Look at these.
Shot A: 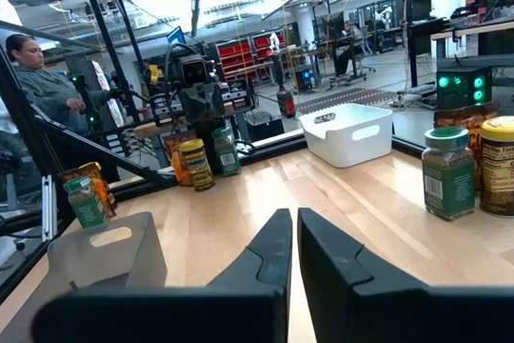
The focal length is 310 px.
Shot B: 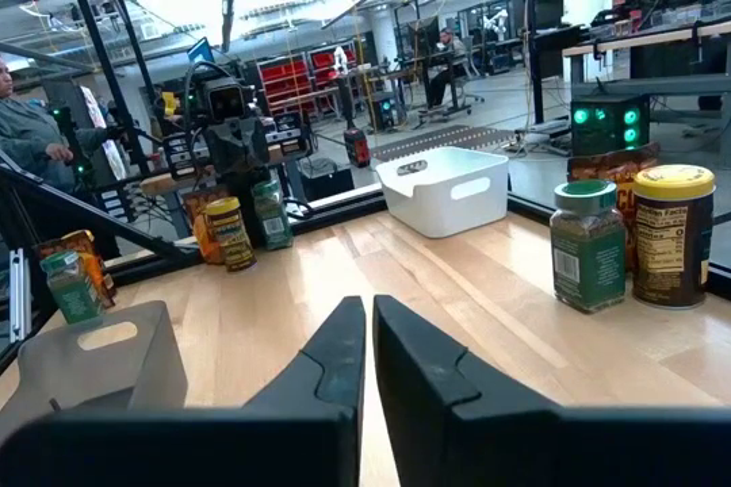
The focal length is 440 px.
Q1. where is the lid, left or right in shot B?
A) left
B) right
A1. B

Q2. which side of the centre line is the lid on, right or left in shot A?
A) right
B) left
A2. A

